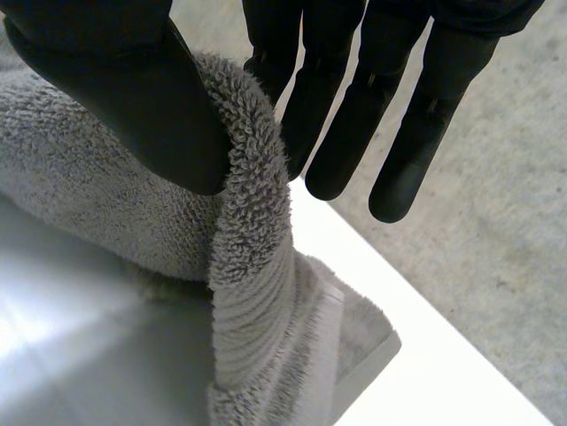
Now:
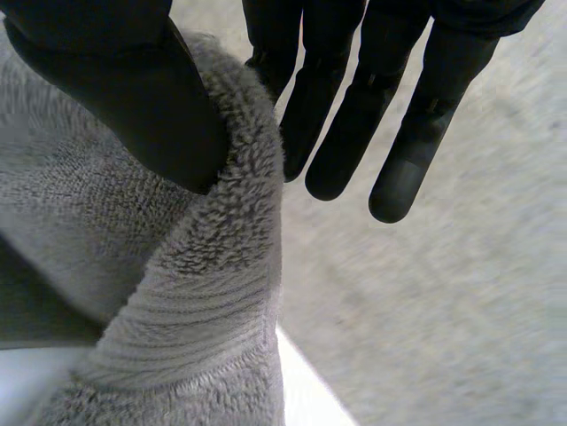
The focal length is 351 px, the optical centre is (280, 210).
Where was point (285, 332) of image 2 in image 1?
[431, 301]
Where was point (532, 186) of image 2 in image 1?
out of view
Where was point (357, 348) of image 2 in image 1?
[528, 313]
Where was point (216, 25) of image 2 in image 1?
out of view
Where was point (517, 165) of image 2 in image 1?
out of view
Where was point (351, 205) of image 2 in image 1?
[505, 141]
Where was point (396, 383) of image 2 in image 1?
out of view
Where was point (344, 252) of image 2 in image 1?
[500, 199]
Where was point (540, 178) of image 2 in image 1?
out of view
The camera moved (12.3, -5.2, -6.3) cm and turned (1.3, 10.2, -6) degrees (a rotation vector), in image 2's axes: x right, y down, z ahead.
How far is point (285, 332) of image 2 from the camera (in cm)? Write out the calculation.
Same point in image 1: (431, 301)
Lens distortion: small
Without the rotation = (431, 301) rotated by (-1.3, -10.2, 6) degrees = (352, 316)
Shift in x = 352 - 285 = 67 px
Pixels from centre = 352 - 280 = 72 px
Depth = (focal length * move right - pixels from centre * move ahead) / shift = (351 * 12.3 - 72 * (-6.3)) / 67 = (4317.3 - (-453.6)) / 67 = 4770.9 / 67 = 71.2 cm
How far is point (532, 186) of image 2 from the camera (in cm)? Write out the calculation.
Same point in image 1: out of view, so can't triangulate
Estimated depth ~ 57.1 cm
